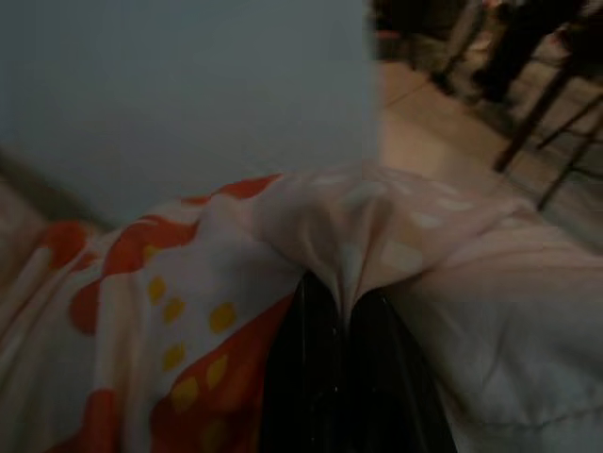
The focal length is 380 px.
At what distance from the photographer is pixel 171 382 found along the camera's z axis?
0.330 feet

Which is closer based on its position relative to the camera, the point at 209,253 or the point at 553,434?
the point at 553,434

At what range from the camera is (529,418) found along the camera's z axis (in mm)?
81

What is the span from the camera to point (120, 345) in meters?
0.112

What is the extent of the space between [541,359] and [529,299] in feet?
0.042

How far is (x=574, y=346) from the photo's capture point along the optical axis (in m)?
0.078

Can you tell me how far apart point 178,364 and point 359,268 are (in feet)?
0.186

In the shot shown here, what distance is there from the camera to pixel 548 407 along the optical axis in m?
0.080

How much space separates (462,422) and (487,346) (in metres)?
0.018

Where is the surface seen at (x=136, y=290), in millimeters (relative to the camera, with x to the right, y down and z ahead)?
(-55, 23, 125)

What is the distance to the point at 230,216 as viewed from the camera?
142 mm

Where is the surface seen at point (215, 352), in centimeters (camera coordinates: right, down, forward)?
(-2.4, 3.5, 10.2)

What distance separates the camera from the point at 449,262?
0.099 metres

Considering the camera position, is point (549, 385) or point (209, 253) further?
point (209, 253)

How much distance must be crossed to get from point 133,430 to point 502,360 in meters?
0.093

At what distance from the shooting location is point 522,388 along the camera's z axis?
8.2 cm

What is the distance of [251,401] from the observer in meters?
0.095

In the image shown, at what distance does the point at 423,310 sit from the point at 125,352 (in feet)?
0.280

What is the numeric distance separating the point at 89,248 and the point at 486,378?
0.177 meters

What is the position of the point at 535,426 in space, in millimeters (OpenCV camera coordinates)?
(49, 44, 80)
